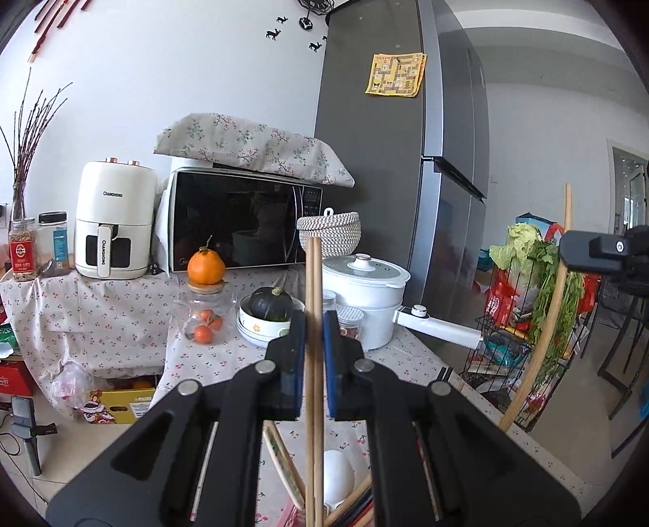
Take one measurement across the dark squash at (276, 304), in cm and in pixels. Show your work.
Real size ≈ 9.7 cm
Opposite edges: (248, 303), (293, 305)
Apparent size = √((293 − 248)² + (305 − 303)²) = 45 px
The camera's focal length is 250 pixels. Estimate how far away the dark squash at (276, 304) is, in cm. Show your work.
Depth = focal length × real size / apparent size = 250 × 9.7 / 45 = 53.9 cm
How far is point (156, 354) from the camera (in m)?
0.535
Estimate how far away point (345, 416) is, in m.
0.065
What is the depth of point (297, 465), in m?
0.233
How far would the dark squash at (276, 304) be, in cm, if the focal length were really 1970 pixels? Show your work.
Depth = focal length × real size / apparent size = 1970 × 9.7 / 45 = 424.6 cm
